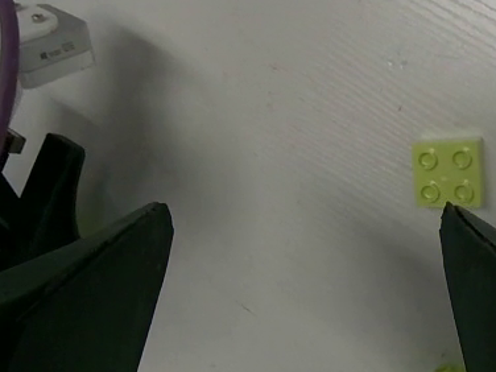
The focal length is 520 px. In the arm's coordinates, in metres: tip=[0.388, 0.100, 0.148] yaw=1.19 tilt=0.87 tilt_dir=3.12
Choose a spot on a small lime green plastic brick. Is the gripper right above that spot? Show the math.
Small lime green plastic brick: at (446, 166)
Going straight down, the gripper lands at: (412, 170)
Offset right in the picture ≈ 0.021 m
Offset up in the picture ≈ 0.005 m
Picture right, in the arm's axes = (cos(yaw), sin(yaw)) = (cos(1.19), sin(1.19)) = (0.372, 0.928)
Picture up, in the arm's axes = (-sin(yaw), cos(yaw)) = (-0.928, 0.372)
Move = offset right × picture right + offset up × picture up = 0.021 × (0.372, 0.928) + 0.005 × (-0.928, 0.372) = (0.003, 0.021) m
Goal = tip + move = (0.388, 0.100) + (0.003, 0.021) = (0.391, 0.121) m
Length of the move = √(0.003² + 0.021²) = 0.021 m
Lined up (within 0.02 m)? 0.021 ≥ 0.02, so no
